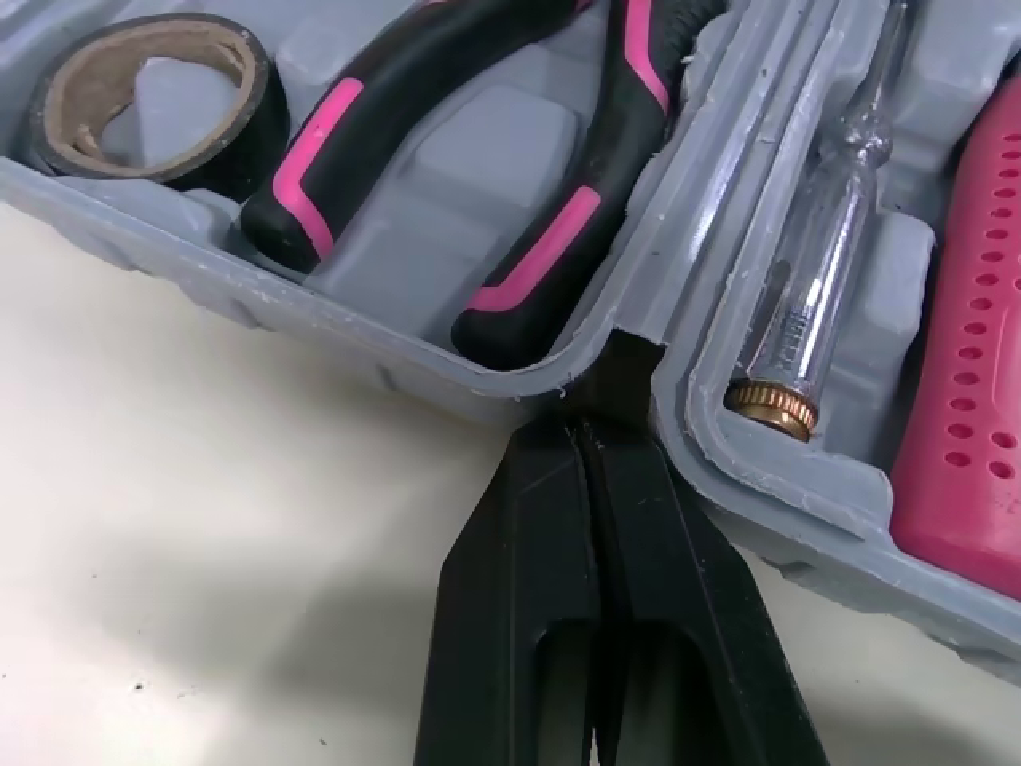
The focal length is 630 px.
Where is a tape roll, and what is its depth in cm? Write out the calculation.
Position in the image: (153, 94)
Edges: (40, 80), (289, 116)
Span in pixels = √((289 - 40)² + (116 - 80)²) = 252 px
Real span ≈ 4.3 cm
Distance = focal length · real span / span in pixels = 630 · 4.3 / 252 = 10.8 cm
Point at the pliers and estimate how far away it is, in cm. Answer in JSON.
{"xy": [549, 256], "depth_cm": 9.4}
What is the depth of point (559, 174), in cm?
11.0
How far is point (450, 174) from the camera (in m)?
0.11
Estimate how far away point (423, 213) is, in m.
0.11
